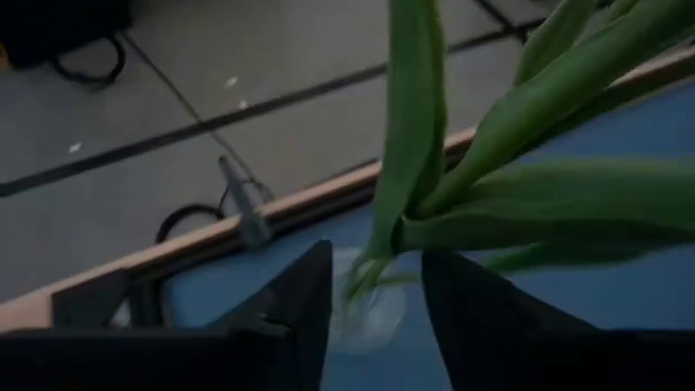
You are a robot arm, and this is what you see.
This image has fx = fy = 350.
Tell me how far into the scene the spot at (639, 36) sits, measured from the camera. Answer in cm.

roughly 8.3cm

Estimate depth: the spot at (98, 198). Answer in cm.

roughly 136.2cm

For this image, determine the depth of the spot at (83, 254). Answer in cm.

roughly 124.2cm

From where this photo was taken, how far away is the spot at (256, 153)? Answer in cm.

roughly 147.7cm

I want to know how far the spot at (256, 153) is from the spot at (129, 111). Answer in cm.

roughly 66.5cm

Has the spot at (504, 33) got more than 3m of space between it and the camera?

no

